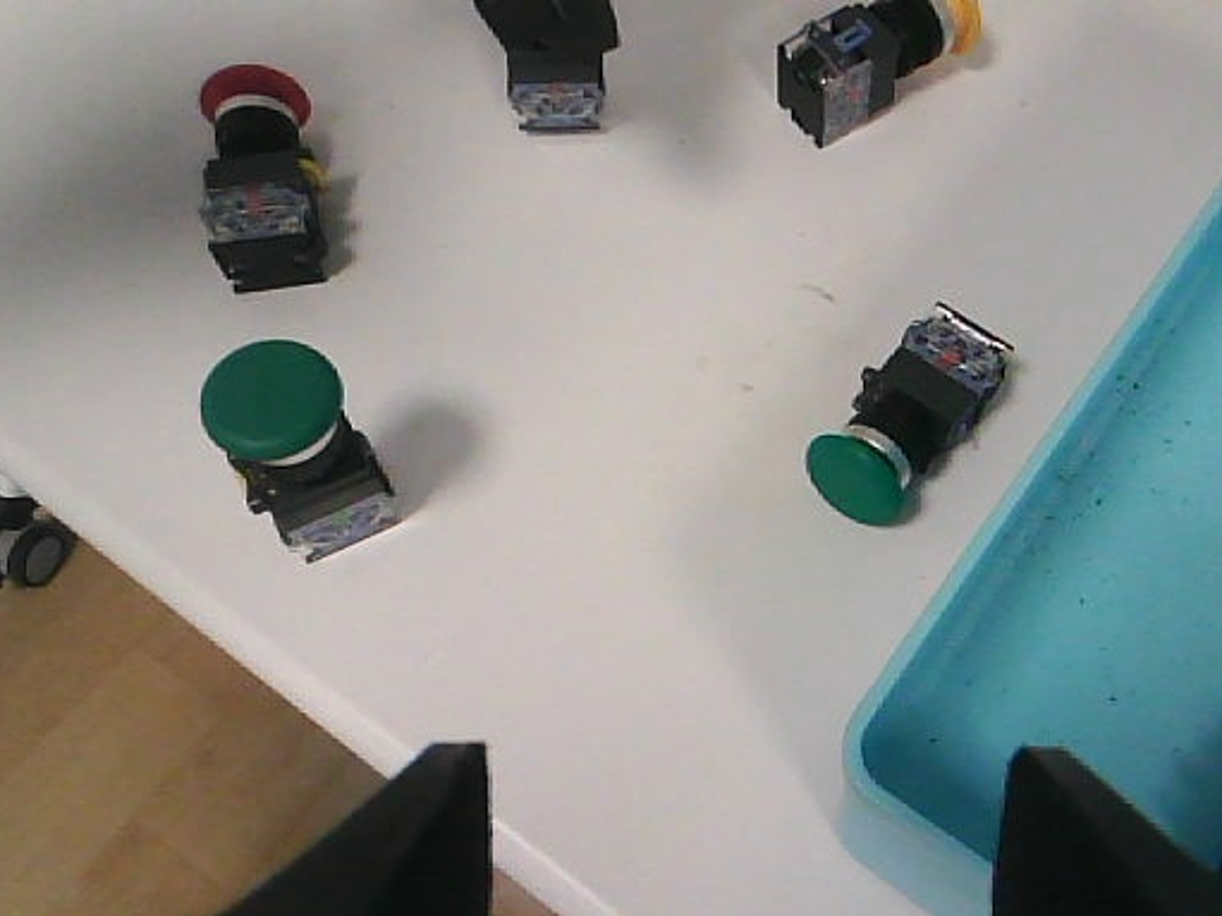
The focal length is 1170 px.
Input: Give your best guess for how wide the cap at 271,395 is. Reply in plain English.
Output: My estimate is 3.6 cm.
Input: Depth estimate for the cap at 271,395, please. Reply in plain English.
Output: Looks like 32.6 cm.
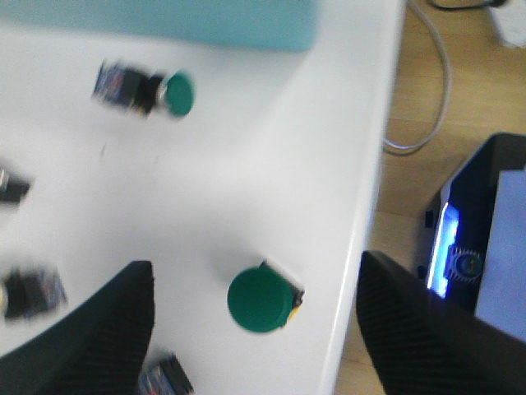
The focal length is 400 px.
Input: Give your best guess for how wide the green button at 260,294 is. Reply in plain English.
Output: My estimate is 3.8 cm.
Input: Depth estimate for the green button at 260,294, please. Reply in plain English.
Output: Looks like 23.4 cm.
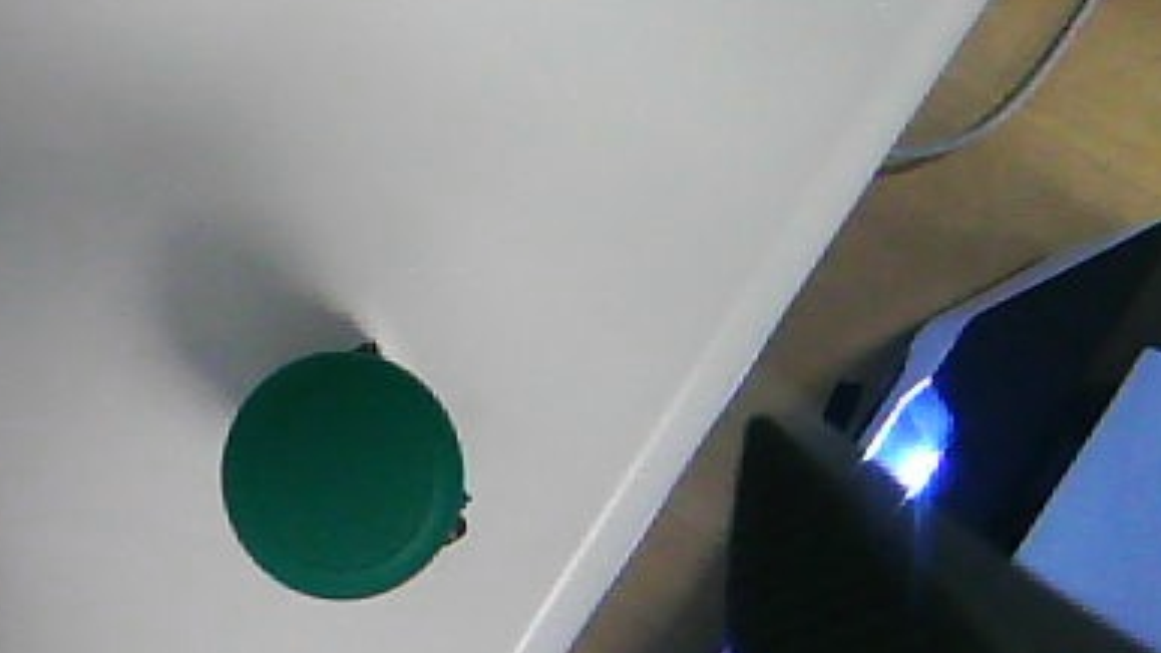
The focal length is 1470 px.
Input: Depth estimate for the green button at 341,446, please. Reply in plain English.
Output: Looks like 23.0 cm.
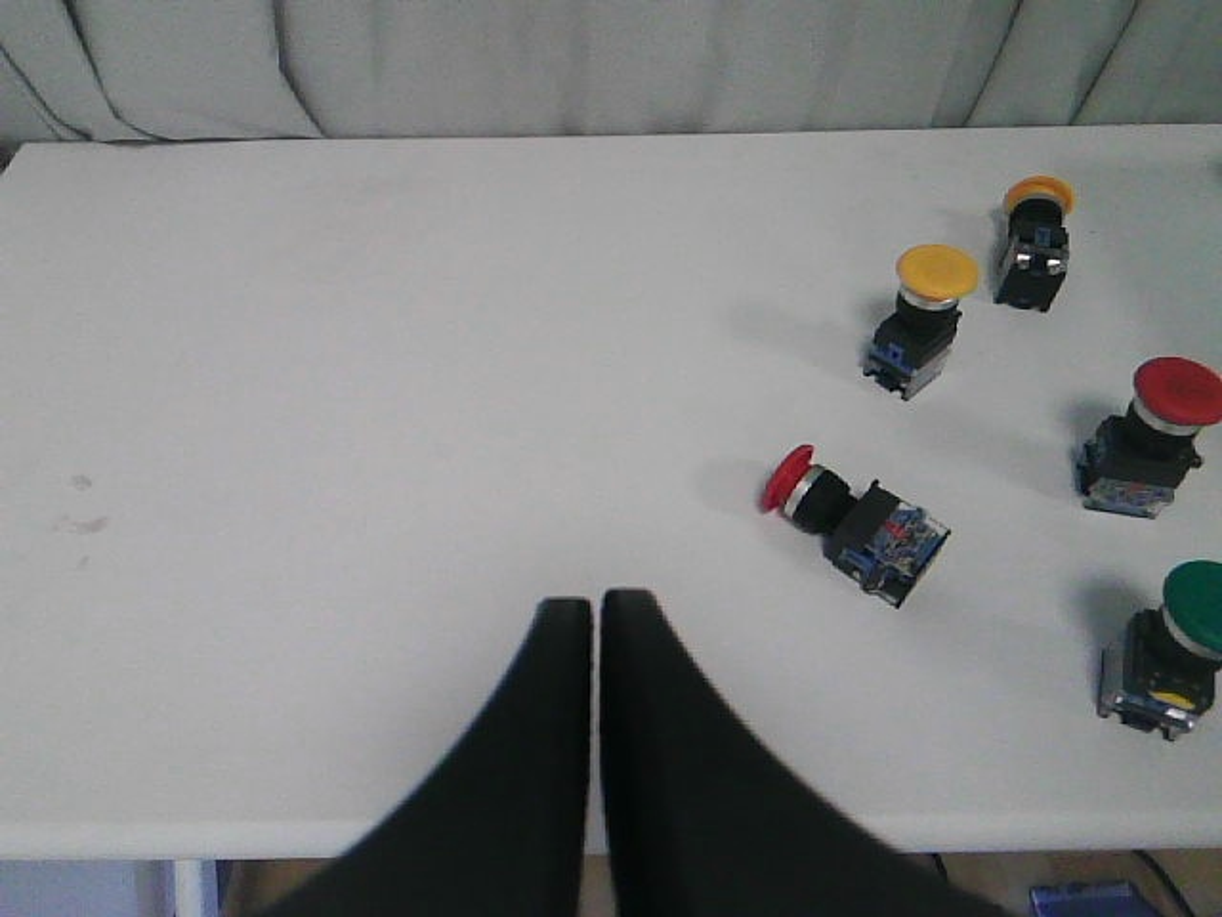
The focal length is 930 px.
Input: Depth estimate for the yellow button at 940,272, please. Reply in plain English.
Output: Looks like 45.8 cm.
